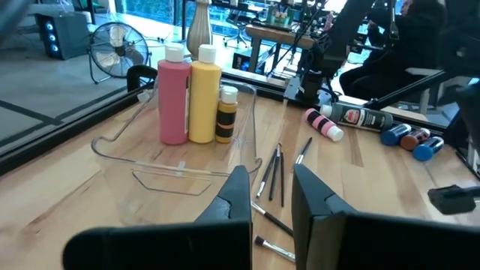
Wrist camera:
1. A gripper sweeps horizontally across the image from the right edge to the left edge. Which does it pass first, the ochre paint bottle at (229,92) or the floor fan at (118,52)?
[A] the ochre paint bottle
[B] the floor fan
[A]
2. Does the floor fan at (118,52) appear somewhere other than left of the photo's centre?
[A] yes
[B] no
[B]
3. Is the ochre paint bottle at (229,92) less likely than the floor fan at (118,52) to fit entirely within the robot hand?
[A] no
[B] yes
[A]
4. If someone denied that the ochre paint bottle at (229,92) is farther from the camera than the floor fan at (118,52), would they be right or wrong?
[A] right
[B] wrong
[A]
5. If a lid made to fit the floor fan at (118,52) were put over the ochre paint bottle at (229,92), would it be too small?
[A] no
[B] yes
[A]
